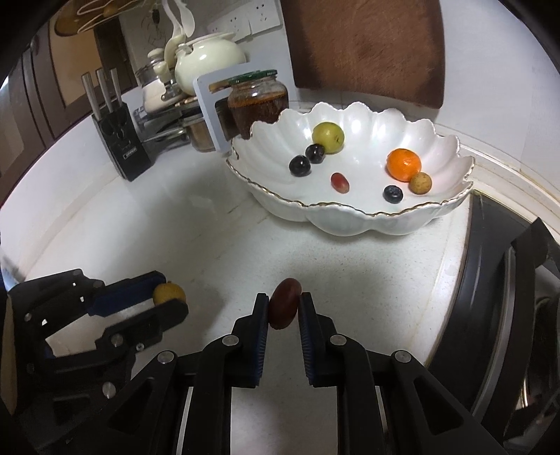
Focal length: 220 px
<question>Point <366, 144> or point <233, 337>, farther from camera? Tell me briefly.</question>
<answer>point <366, 144></answer>
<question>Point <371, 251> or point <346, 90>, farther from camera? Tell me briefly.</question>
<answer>point <346, 90></answer>
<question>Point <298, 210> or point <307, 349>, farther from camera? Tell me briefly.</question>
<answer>point <298, 210></answer>
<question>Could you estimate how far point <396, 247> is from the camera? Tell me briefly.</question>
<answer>Approximately 18.1 centimetres.</answer>
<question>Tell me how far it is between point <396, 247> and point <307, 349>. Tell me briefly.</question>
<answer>approx 14.4 centimetres</answer>
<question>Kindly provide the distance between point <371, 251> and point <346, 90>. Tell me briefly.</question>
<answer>I'd say 27.1 centimetres.</answer>
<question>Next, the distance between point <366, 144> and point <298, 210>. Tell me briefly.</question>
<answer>About 22.5 centimetres, straight-line.</answer>
